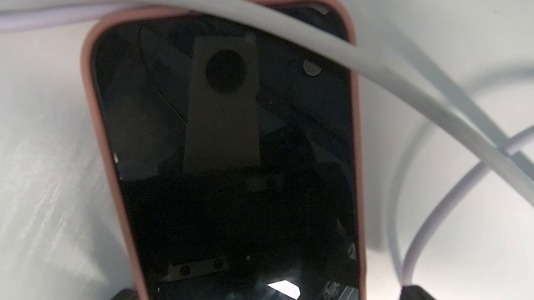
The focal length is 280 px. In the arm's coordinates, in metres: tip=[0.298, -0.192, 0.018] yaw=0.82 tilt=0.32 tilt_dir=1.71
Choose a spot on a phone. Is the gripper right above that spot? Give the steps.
Phone: pixel (235, 294)
Where the gripper would land: (269, 287)
Gap right in the picture ~ -0.011 m
Gap up in the picture ~ -0.001 m
Picture right, in the arm's axes = (cos(yaw), sin(yaw)) = (cos(0.82), sin(0.82)) = (0.682, 0.731)
Picture up, in the arm's axes = (-sin(yaw), cos(yaw)) = (-0.731, 0.682)
Move = gap right * picture right + gap up * picture up = -0.011 * (0.682, 0.731) + (-0.001) * (-0.731, 0.682) = (-0.007, -0.009) m
Goal = tip + move = (0.298, -0.192) + (-0.007, -0.009) = (0.291, -0.201) m
Length of the move = sqrt((-0.007)**2 + (-0.009)**2) = 0.011 m
Lined up (within 0.02 m)? 0.011 < 0.02, so yes
